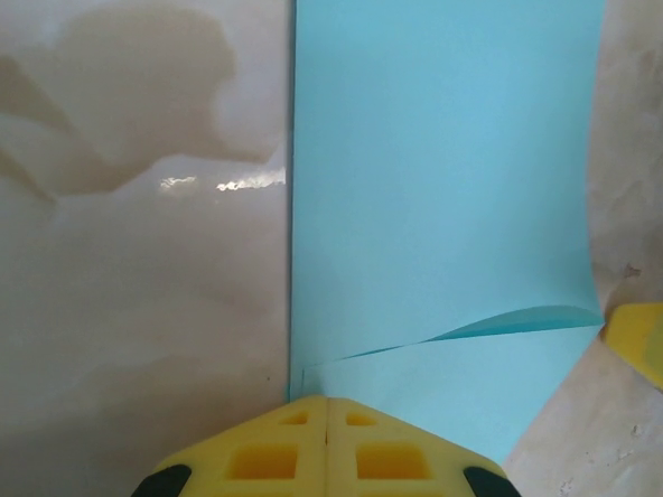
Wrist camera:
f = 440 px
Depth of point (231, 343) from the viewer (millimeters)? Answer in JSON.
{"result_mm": 83}
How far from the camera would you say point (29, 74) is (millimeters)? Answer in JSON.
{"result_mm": 62}
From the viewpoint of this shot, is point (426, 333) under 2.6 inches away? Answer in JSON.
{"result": false}
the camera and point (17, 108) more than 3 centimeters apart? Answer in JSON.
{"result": true}
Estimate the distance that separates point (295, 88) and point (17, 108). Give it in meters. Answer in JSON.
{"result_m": 0.044}
